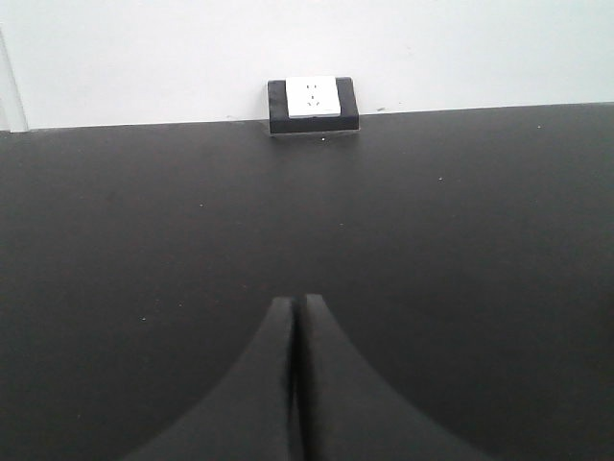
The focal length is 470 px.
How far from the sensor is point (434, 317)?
0.36 m

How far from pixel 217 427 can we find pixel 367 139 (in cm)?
69.9

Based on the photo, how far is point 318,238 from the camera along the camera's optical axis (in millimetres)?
473

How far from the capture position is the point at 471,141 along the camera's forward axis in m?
0.71

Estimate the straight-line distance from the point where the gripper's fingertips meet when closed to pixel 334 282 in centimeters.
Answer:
29.0

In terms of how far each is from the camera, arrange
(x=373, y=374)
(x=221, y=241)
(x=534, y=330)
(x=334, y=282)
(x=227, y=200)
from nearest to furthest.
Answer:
(x=373, y=374) → (x=534, y=330) → (x=334, y=282) → (x=221, y=241) → (x=227, y=200)

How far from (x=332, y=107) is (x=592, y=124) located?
0.42m

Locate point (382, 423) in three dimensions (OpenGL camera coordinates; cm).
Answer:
(1.2, -3.0, -6.6)

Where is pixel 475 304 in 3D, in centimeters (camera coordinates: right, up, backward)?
(14.2, -7.6, -37.4)

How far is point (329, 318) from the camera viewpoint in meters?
0.10

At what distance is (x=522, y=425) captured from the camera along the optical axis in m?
0.28

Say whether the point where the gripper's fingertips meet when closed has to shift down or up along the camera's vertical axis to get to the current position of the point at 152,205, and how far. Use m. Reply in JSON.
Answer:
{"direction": "up", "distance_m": 0.034}

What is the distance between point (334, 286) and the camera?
1.318ft

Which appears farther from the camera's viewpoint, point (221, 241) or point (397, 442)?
point (221, 241)

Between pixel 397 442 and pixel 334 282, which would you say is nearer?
pixel 397 442

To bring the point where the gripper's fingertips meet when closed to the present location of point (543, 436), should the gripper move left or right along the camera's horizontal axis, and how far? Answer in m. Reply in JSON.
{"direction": "right", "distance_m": 0.141}

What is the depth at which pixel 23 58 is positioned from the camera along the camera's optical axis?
0.79 metres

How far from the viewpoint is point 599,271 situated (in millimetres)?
408

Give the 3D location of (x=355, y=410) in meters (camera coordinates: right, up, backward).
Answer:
(0.009, -0.030, -0.069)

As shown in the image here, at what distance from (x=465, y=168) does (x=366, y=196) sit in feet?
0.52

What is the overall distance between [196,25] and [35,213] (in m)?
0.41

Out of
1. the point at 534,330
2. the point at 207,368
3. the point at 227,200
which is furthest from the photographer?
the point at 227,200

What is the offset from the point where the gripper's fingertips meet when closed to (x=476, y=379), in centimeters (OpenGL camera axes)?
(11.7, -8.1, -18.6)

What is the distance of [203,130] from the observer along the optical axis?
80.8cm

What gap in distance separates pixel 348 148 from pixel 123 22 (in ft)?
1.39

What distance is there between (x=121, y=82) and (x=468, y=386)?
2.417 ft

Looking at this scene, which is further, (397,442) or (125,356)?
(125,356)
